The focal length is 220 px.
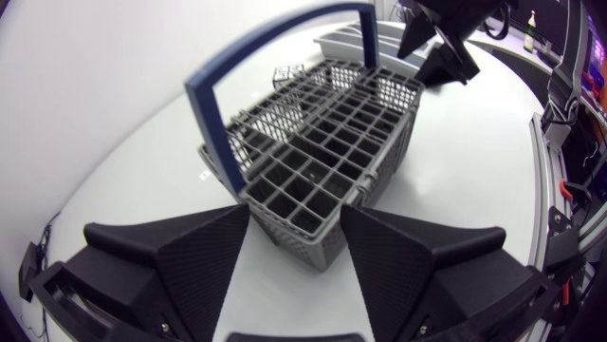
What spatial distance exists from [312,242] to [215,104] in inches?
4.19

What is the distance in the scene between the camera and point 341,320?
167mm

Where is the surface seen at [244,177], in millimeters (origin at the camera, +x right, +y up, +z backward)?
(-39, -17, -164)

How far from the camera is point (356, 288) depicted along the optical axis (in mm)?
188

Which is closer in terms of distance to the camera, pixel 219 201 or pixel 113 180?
pixel 219 201

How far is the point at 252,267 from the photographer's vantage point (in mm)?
224

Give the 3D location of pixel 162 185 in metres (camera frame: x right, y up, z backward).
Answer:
(-0.242, -0.056, -0.339)

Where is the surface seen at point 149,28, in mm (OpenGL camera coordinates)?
(-402, 352, -417)

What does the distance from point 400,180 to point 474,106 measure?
0.287 metres

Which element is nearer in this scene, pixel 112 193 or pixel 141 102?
pixel 112 193

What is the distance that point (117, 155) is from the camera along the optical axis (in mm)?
449

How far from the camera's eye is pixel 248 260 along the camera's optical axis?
0.754 ft

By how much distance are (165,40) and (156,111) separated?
21.9 centimetres

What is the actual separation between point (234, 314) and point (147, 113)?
59.7 centimetres

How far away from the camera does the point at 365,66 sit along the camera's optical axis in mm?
251

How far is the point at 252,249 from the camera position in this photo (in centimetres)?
24.0

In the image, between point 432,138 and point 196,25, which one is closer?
point 432,138

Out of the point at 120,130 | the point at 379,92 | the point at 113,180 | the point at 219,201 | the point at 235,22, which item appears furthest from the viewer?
the point at 235,22

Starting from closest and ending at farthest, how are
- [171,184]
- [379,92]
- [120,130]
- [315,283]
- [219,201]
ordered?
[315,283] < [379,92] < [219,201] < [171,184] < [120,130]

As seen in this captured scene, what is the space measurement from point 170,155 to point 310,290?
36.6 centimetres

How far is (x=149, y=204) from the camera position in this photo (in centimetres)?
31.3

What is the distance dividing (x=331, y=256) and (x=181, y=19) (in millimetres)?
681

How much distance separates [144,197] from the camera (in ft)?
1.074
